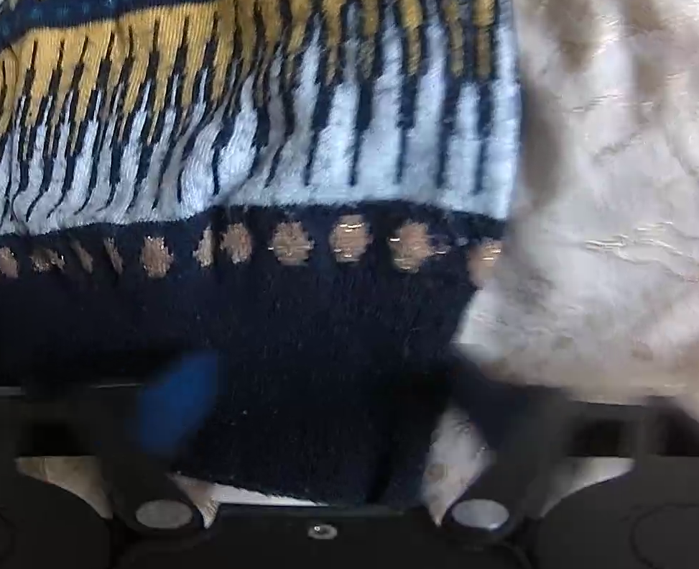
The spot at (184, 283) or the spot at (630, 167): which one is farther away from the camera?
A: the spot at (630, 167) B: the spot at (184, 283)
B: the spot at (184, 283)
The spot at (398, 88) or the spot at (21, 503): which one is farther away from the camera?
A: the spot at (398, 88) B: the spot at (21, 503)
A: the spot at (398, 88)
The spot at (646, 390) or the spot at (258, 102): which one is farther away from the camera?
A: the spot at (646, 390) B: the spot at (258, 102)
B: the spot at (258, 102)
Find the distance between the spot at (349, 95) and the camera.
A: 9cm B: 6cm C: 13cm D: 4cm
C: 13cm
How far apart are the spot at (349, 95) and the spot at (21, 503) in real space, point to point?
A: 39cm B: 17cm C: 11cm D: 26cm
C: 11cm
